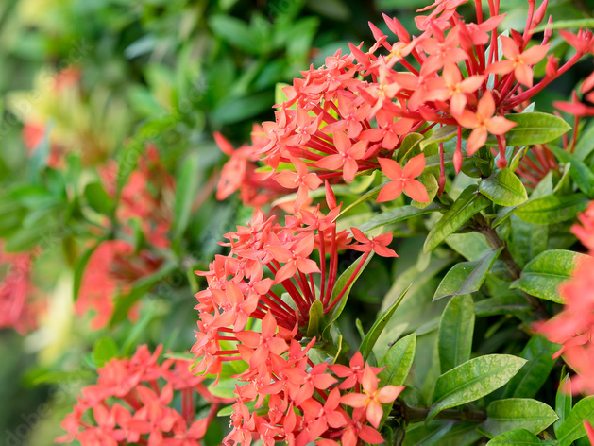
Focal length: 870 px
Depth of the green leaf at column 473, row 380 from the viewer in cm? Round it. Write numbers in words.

thirty-four centimetres

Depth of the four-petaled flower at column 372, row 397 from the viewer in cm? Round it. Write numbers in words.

thirty-one centimetres

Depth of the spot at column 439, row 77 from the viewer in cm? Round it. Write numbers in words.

thirty centimetres

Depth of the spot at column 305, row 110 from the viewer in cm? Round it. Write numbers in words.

thirty-two centimetres

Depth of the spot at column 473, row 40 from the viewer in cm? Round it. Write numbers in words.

thirty-one centimetres

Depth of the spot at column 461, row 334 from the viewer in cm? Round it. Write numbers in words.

thirty-six centimetres

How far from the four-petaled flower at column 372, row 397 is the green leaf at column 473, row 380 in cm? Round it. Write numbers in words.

five centimetres

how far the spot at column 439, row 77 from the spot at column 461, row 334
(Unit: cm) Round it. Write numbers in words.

twelve centimetres

